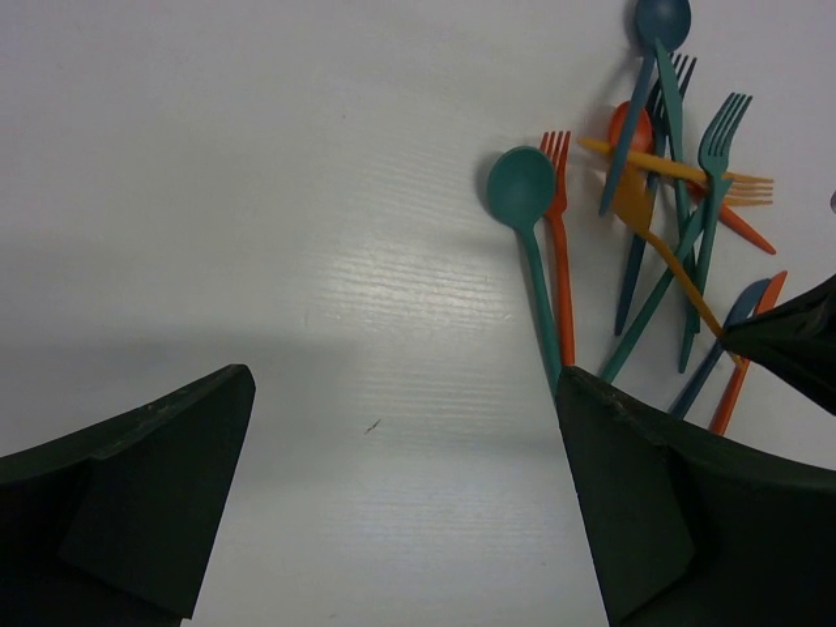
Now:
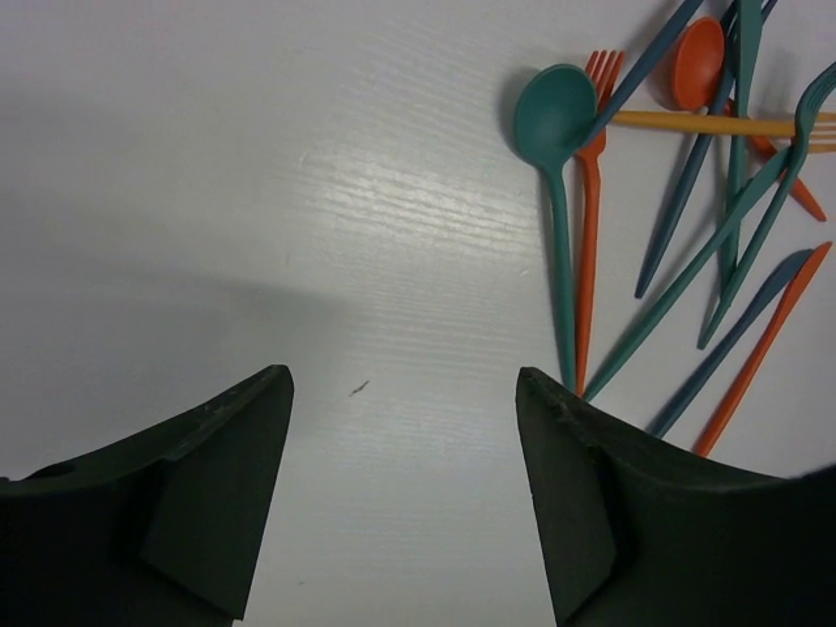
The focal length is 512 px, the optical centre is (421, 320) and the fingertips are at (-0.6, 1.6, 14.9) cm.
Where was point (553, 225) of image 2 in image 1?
[531, 274]
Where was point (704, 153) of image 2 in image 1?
[654, 198]
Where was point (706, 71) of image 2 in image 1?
[640, 142]
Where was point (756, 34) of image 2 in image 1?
[678, 107]
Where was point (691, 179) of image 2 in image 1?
[645, 220]
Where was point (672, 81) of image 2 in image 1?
[613, 149]
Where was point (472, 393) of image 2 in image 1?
[475, 428]
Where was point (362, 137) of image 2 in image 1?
[359, 218]
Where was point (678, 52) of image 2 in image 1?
[616, 126]
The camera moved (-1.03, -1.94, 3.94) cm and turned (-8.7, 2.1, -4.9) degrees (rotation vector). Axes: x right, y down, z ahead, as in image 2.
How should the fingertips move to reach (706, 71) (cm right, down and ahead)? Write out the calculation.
Same point in image 1: (640, 142)
Lens distortion: small
With the camera's turn undone = (640, 142) rotated by (8.7, -2.1, 4.9) degrees = (650, 73)
Disparity in x = 650 − 706 = -56 px
Pixels from centre = 650 − 421 = 229 px
Depth = (focal length × move right − pixels from centre × move ahead) ÷ disparity = (512 × (-1.03) − 229 × 3.94) ÷ (-56) = (-527.36 − 902.26) ÷ (-56) = -1429.62 ÷ (-56) = 25.5 cm
Right of the camera ≈ 14.4 cm
Down from the camera ≈ -12.6 cm
Offset = (right, down, depth) − fingertips = (14.4, -12.6, 25.5) − (-0.6, 1.6, 14.9) = (15.0, -14.2, 10.6) cm
Is that point where the fingertips would close? no
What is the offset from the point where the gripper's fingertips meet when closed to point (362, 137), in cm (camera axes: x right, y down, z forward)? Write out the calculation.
Same point in image 1: (359, 218)
Lens distortion: small
With the camera's turn undone = (359, 218) rotated by (8.7, -2.1, 4.9) degrees = (350, 127)
Disparity in x = 350 − 362 = -12 px
Pixels from centre = 350 − 421 = -71 px
Depth = (focal length × move right − pixels from centre × move ahead) ÷ disparity = (512 × (-1.03) − (-71) × 3.94) ÷ (-12) = (-527.36 − (-279.74)) ÷ (-12) = -247.62 ÷ (-12) = 20.6 cm
Right of the camera = (x − centre x) × depth ÷ focal length = (362 − 421) × 20.6 ÷ 512 = -2.4 cm
Down from the camera = (y − centre y) × depth ÷ focal length = (137 − 320) × 20.6 ÷ 512 = -7.4 cm
Offset = (right, down, depth) − fingertips = (-2.4, -7.4, 20.6) − (-0.6, 1.6, 14.9) = (-1.8, -9.0, 5.7) cm
Is that point where the fingertips would close? no
